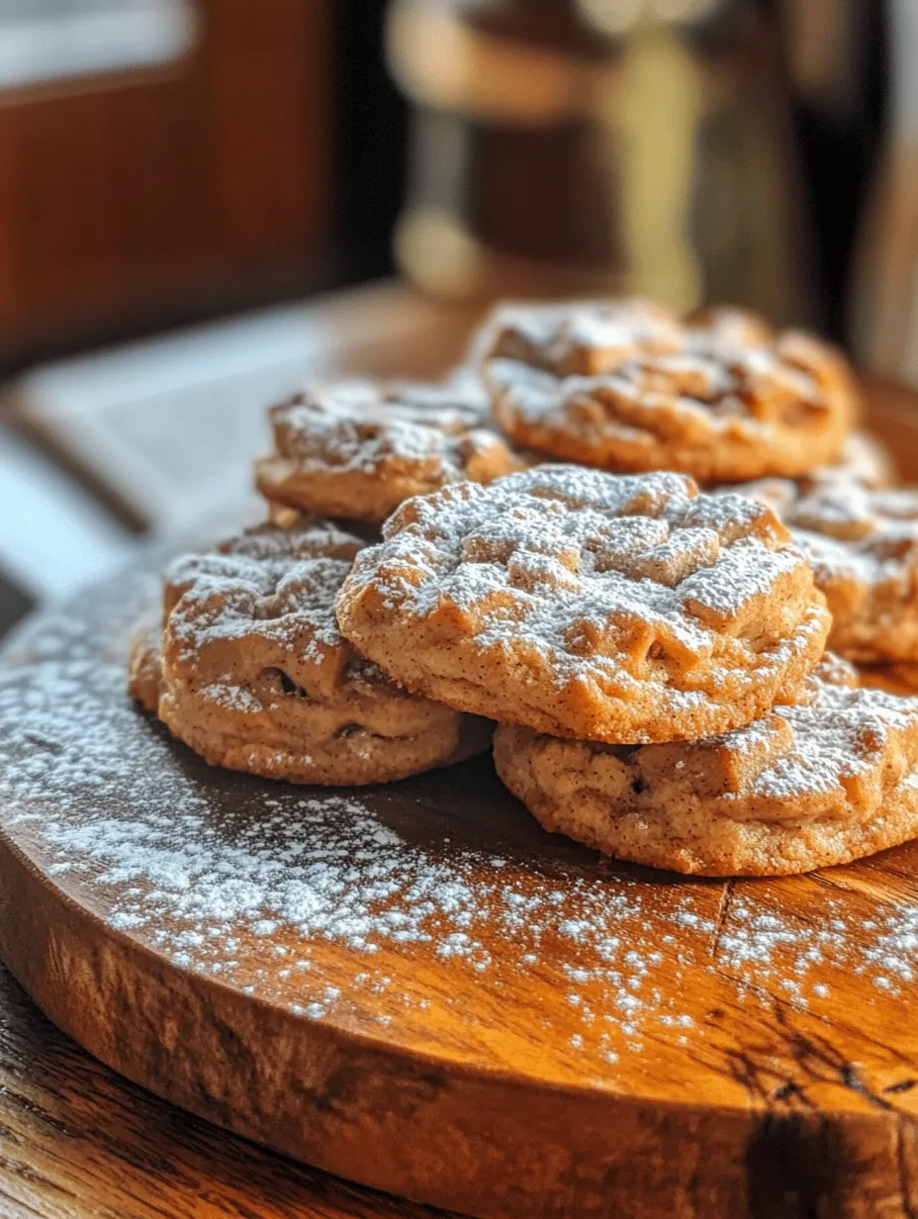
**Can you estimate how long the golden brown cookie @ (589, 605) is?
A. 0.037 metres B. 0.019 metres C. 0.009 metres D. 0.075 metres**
D.

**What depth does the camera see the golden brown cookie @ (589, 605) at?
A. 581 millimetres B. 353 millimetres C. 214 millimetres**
B.

